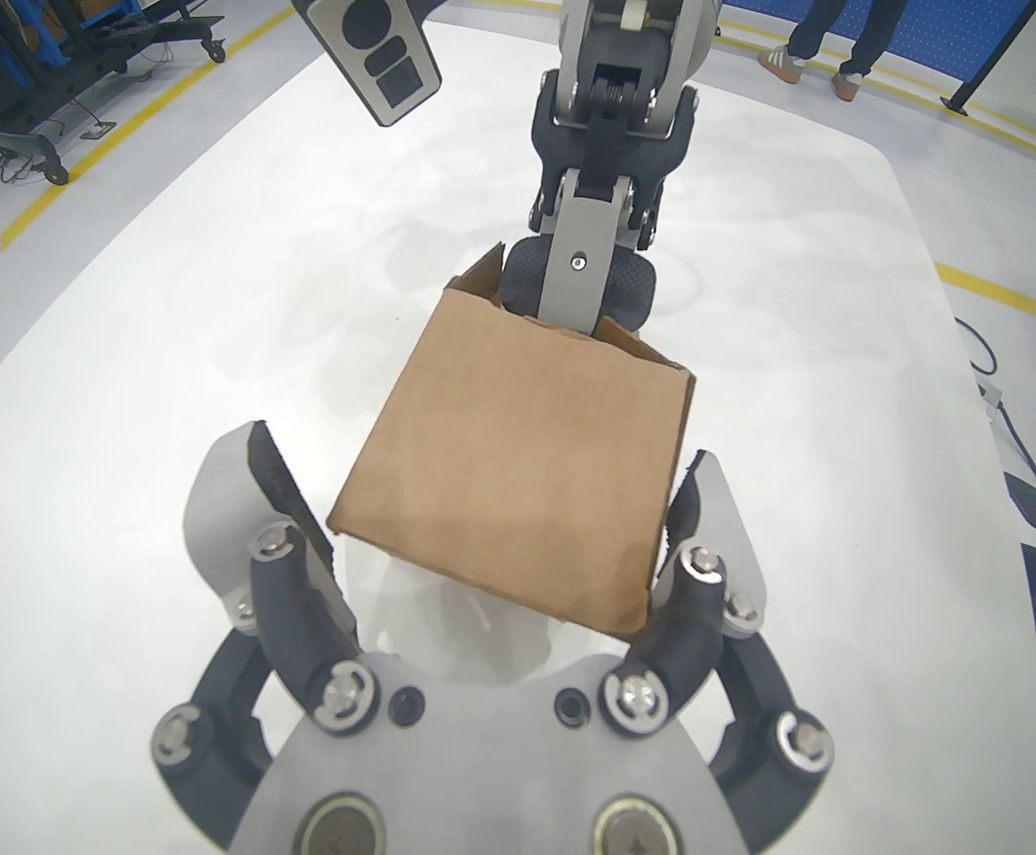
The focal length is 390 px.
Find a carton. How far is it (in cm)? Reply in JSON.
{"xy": [518, 461], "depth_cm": 10.2}
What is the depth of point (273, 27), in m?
1.82
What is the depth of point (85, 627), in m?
0.14
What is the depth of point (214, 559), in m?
0.08
